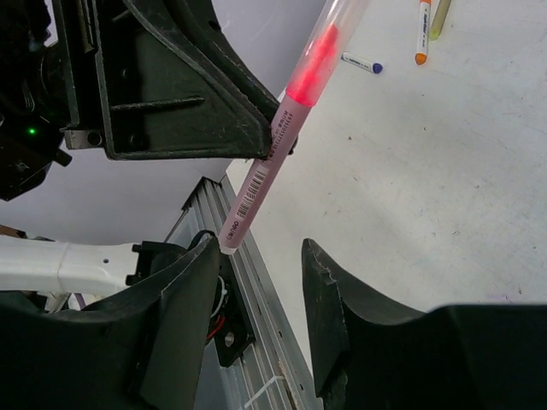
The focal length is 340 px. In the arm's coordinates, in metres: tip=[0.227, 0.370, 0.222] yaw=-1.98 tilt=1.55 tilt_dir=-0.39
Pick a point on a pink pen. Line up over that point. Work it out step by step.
Pink pen: pixel (340, 16)
Going straight down, the gripper lands at: (457, 338)
Error right in the image: about 0.080 m (measured in the arm's xy plane; from this camera angle, the point appears left of the landing spot)
Error up in the image: about 0.034 m
Image right, in the arm's axes = (cos(yaw), sin(yaw)) = (cos(-1.98), sin(-1.98)) = (-0.398, -0.917)
Image up, in the arm's axes = (-sin(yaw), cos(yaw)) = (0.917, -0.398)
Move = error right * image right + error up * image up = 0.080 * (-0.398, -0.917) + 0.034 * (0.917, -0.398) = (-0.001, -0.087) m
New position = tip + move = (0.227, 0.370) + (-0.001, -0.087) = (0.226, 0.283) m
Length of the move = sqrt((-0.001)^2 + (-0.087)^2) = 0.087 m
Lined up already (within 0.02 m)? 0.087 >= 0.02, so no
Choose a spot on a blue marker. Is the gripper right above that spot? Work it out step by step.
Blue marker: pixel (373, 67)
Going straight down, the gripper lands at: (457, 338)
Error right in the image: about 0.012 m (measured in the arm's xy plane; from this camera angle, the point appears left of the landing spot)
Error up in the image: about 0.347 m
Image right, in the arm's axes = (cos(yaw), sin(yaw)) = (cos(-1.98), sin(-1.98)) = (-0.398, -0.917)
Image up, in the arm's axes = (-sin(yaw), cos(yaw)) = (0.917, -0.398)
Move = error right * image right + error up * image up = 0.012 * (-0.398, -0.917) + 0.347 * (0.917, -0.398) = (0.313, -0.149) m
New position = tip + move = (0.227, 0.370) + (0.313, -0.149) = (0.540, 0.221) m
Length of the move = sqrt(0.313^2 + (-0.149)^2) = 0.347 m
Lined up (within 0.02 m)? 0.347 >= 0.02, so no
